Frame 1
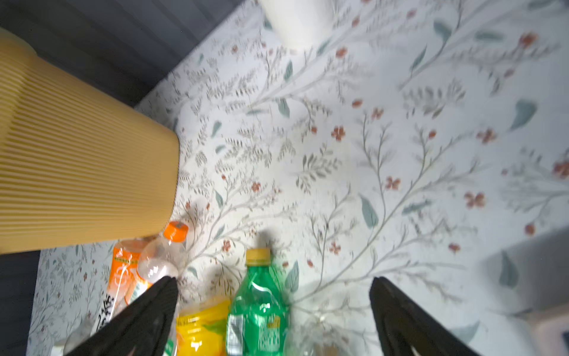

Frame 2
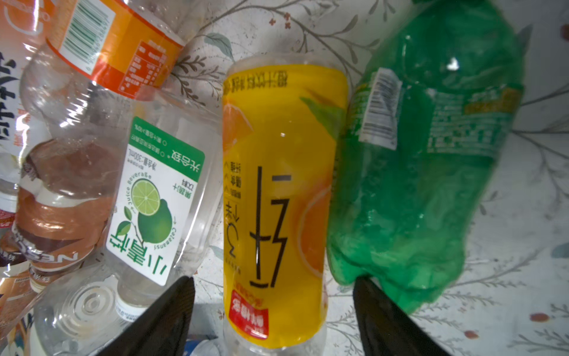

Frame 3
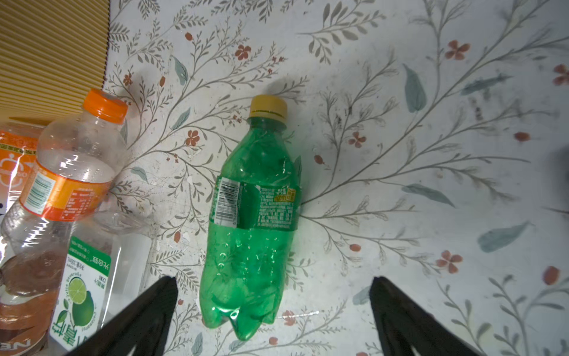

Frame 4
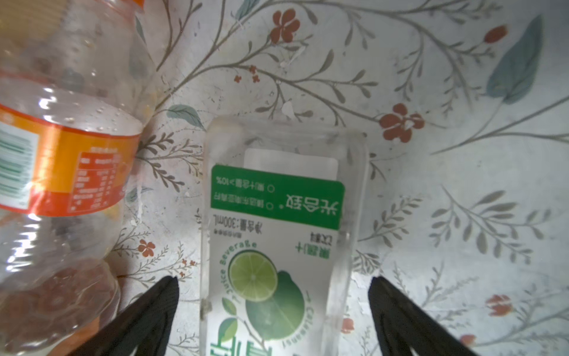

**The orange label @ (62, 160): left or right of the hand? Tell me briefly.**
Left, I think.

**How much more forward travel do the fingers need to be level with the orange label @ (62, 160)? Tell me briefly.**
Estimated 0.6 inches.

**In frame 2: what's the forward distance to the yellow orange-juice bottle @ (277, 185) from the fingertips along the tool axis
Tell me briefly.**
Approximately 0.4 inches.

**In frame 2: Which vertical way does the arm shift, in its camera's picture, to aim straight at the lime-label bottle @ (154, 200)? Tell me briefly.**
Nudge it up.

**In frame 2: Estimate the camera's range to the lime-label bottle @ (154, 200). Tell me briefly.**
It's 5.0 inches away.

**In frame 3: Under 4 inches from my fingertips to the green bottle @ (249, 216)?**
Yes.

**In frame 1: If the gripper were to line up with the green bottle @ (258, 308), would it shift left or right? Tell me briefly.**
Left!

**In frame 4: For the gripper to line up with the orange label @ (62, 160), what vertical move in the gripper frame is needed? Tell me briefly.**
Around 2.1 inches up, I think.

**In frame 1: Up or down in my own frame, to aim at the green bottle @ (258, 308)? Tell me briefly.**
Should be down.

